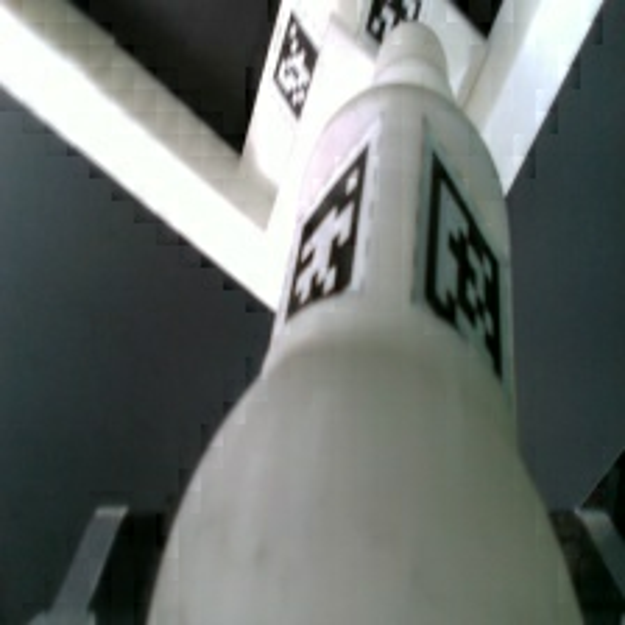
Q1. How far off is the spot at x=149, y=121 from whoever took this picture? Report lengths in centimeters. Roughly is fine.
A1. 20

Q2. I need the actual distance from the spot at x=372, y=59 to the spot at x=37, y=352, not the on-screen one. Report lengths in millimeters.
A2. 235

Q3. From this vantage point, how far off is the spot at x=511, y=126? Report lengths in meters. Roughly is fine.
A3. 0.19

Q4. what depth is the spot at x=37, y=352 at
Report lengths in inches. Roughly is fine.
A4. 11

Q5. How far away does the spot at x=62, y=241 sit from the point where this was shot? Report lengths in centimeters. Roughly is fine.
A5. 25

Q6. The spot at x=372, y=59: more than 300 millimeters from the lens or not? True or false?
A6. False

